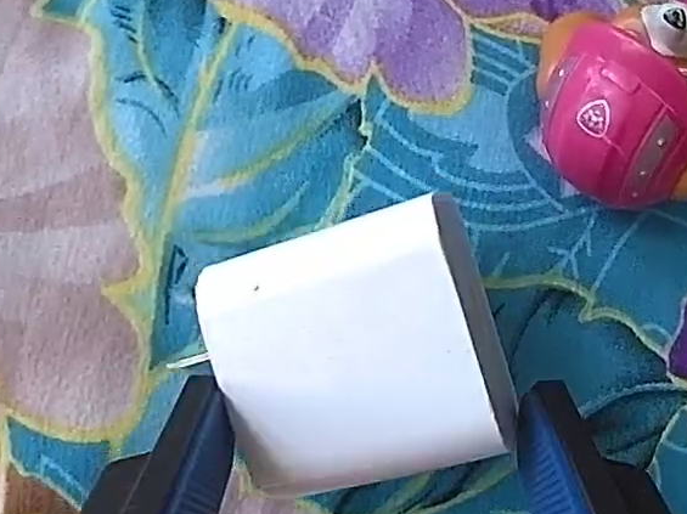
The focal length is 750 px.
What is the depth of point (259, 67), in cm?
14.2
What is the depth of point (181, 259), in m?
0.135
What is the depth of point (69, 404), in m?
0.127
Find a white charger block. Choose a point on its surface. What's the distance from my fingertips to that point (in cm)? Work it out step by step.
Where the fingertips would meet: pixel (366, 392), depth ≈ 13.1 cm
White charger block: pixel (350, 343), depth ≈ 10.9 cm
Ahead = object depth − fingertip depth = 10.9 − 13.1 = -2.2 cm
Right of the fingertips ≈ -0.2 cm
Down from the fingertips ≈ -1.3 cm
Distance = √(ahead² + right² + down²) = √((-2.2)² + (-0.2)² + (-1.3)²) = 2.6 cm
